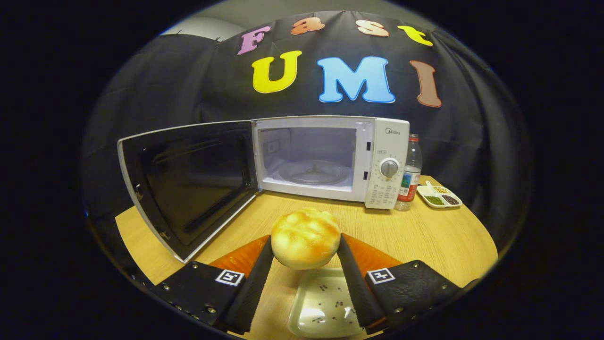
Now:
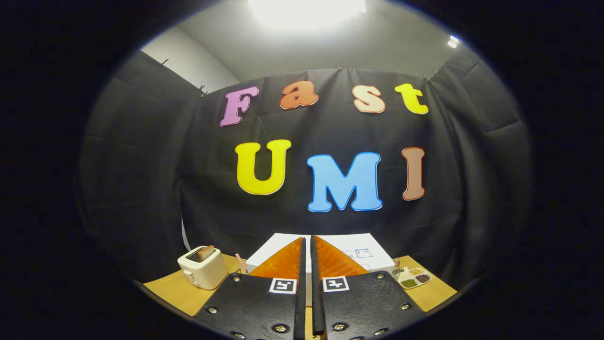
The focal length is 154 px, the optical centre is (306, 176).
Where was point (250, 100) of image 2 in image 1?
[264, 34]
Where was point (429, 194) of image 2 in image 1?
[447, 108]
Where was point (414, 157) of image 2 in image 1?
[424, 70]
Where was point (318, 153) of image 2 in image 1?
[327, 56]
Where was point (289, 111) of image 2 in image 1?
[300, 35]
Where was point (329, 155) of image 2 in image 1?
[337, 57]
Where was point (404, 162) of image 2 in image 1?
[413, 70]
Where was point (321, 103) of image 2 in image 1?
[327, 29]
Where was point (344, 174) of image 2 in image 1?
[353, 70]
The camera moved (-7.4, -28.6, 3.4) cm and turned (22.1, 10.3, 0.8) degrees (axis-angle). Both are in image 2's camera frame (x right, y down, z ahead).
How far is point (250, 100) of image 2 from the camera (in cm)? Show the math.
In image 1: (264, 34)
Lens distortion: too large to triangulate
Depth by eye ≈ 81.3 cm
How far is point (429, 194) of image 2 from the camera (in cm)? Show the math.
In image 1: (447, 108)
Lens distortion: too large to triangulate
Depth by eye ≈ 60.4 cm
